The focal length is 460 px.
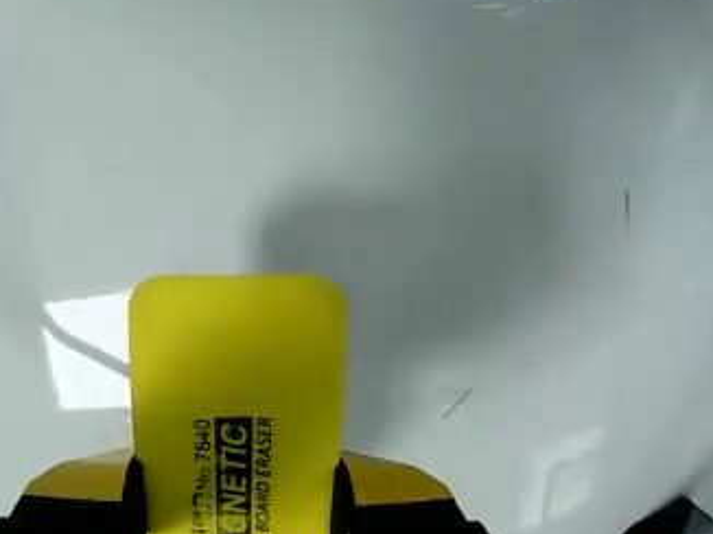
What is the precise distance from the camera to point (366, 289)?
0.591 ft

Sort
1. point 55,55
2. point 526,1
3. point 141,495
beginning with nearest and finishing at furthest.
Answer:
1. point 141,495
2. point 55,55
3. point 526,1

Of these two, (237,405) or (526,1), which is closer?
(237,405)

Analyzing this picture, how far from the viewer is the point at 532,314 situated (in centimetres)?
19.5

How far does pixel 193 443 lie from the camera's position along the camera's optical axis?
88 mm

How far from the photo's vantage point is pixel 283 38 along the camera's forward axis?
16.5 centimetres

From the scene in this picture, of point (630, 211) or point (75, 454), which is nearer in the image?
point (75, 454)

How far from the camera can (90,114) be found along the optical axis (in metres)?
0.154

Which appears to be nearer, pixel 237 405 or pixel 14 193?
pixel 237 405

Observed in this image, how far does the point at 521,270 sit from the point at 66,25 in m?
0.221

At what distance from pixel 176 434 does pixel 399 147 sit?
5.24 inches

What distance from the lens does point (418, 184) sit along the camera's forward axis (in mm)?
180

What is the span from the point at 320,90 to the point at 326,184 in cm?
3.7

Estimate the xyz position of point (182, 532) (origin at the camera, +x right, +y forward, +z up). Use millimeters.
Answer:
(-36, 86, -61)

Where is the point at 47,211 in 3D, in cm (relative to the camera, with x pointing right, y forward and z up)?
(-12.3, 15.4, 2.3)

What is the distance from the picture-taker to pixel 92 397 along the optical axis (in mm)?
165

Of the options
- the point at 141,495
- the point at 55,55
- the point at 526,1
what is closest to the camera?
the point at 141,495

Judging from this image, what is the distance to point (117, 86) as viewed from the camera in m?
0.155

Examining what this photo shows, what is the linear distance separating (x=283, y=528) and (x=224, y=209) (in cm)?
11.7

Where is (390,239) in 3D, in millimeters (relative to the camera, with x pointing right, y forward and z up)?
(13, 180, 10)

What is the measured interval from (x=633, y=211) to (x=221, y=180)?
0.195 m

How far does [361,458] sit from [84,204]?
0.140 m

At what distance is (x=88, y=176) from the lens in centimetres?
15.6
